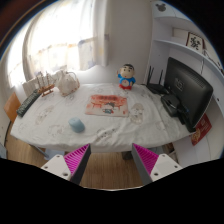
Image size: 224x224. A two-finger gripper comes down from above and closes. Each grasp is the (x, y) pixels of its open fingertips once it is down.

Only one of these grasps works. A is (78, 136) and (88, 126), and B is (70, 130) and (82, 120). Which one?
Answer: B

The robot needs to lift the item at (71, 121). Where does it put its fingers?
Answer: [[70, 129], [81, 120]]

